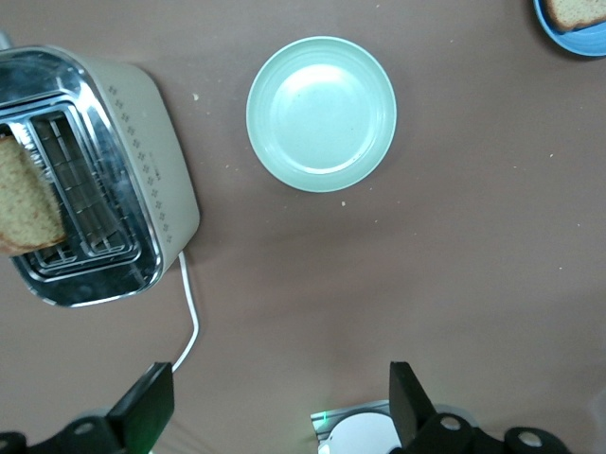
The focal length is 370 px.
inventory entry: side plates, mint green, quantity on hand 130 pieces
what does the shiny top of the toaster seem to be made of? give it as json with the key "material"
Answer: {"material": "metal"}
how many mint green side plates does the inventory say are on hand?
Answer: the inventory lists 130 pieces on hand.
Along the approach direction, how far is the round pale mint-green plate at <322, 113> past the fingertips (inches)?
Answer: Around 14.0 in forward.
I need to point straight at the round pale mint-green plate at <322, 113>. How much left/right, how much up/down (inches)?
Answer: About 1.3 in to the right and 7.6 in up.
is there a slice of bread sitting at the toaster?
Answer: yes, there's a slice of bread at the toaster.
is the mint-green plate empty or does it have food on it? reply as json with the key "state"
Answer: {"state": "empty"}
